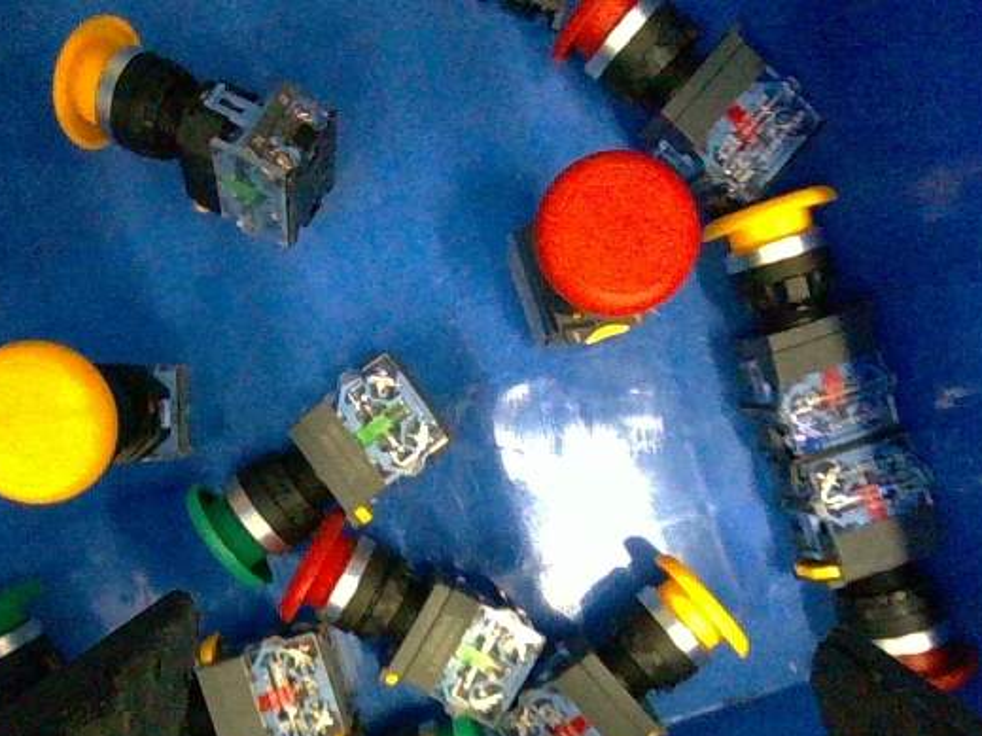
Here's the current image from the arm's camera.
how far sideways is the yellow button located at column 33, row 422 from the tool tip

Maybe 101 mm left.

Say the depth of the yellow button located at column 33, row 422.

The camera is 173 mm from the yellow button located at column 33, row 422.

